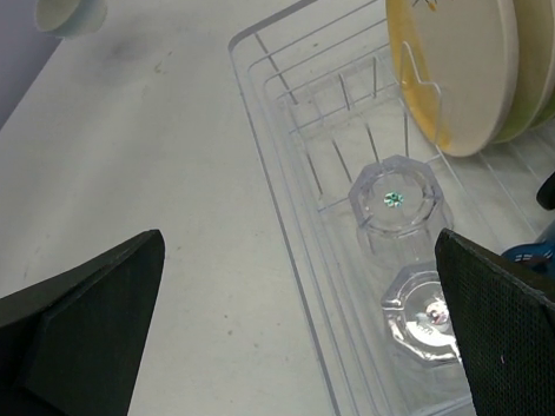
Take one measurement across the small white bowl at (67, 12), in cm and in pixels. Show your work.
Actual size ≈ 10.4 cm
Edge pixels: (35, 11), (106, 11)
Size in the image = 106 − 35 = 71 px
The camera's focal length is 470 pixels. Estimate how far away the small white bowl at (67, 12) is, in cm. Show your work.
Distance = focal length × actual size / size in the image = 470 × 10.4 / 71 = 68.8 cm
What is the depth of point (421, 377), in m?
0.364
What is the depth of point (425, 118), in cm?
46.9
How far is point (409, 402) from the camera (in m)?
0.359
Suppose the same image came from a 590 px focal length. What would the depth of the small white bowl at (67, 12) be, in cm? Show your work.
Distance = focal length × actual size / size in the image = 590 × 10.4 / 71 = 86.4 cm
